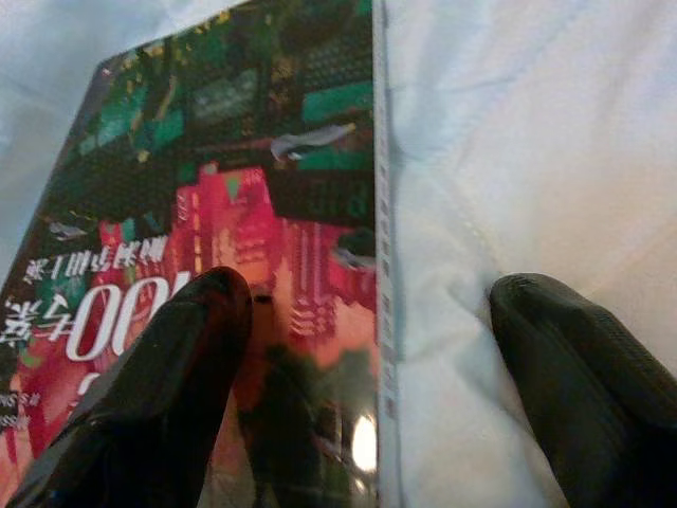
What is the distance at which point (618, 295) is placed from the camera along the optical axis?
0.298ft

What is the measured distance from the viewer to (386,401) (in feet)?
0.289

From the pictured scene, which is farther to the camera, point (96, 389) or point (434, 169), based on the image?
point (434, 169)

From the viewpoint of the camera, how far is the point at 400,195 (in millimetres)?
114

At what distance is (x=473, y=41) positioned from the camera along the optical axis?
0.393 feet

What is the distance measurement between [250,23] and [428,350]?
13.1 centimetres

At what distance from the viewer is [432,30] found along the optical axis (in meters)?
0.124

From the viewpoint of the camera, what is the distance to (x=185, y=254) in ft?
0.412

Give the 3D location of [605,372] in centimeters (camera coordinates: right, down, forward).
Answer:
(4.0, 1.8, 6.3)

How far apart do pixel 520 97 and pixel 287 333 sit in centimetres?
8.6

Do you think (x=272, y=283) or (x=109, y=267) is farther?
(x=109, y=267)

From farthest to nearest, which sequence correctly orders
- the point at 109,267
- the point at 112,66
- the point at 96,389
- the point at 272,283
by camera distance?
the point at 112,66, the point at 109,267, the point at 272,283, the point at 96,389

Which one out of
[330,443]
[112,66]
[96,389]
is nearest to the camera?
[96,389]

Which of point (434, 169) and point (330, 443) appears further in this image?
point (434, 169)

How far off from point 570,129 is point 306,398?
0.089 metres

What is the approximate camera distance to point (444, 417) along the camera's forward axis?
0.086 m

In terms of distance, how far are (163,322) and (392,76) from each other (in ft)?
0.304

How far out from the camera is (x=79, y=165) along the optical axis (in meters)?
0.168

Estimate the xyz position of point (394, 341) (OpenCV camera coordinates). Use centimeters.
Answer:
(1.2, 2.0, 9.4)

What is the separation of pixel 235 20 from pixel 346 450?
0.152m

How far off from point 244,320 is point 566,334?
0.064 metres

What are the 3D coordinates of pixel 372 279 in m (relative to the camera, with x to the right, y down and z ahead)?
(0.008, 0.007, 0.099)

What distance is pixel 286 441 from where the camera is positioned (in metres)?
0.091
